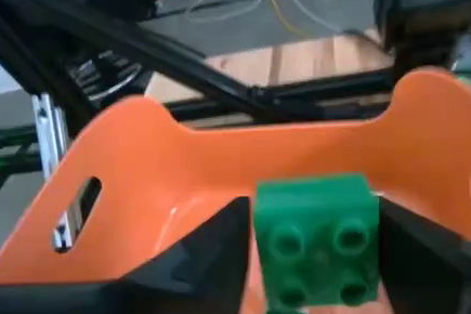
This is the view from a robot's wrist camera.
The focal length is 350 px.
What's the grasp width for the green four-stud block? Round it. 0.03 meters
Please give distance of the green four-stud block @ (317, 238) from the orange bin @ (134, 160). Round it. 0.23 meters
How far does the green four-stud block lie from the point of view of this shot? Round it. 0.09 meters
